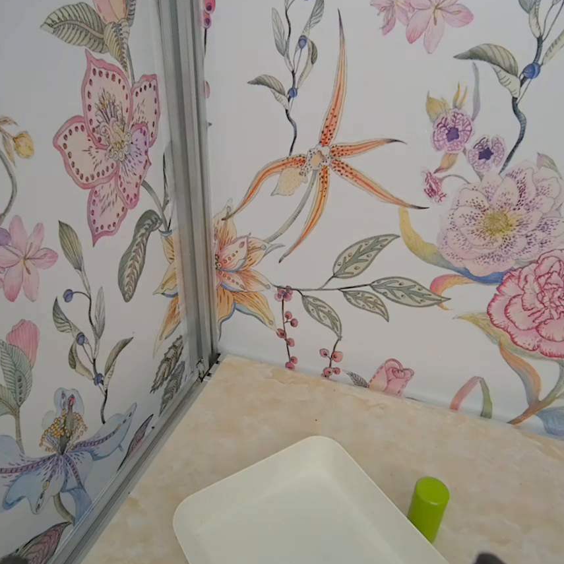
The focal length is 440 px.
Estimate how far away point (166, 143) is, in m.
0.516
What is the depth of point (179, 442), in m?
0.528
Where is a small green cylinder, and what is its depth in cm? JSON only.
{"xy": [431, 495], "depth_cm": 39.9}
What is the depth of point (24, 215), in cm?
35.5
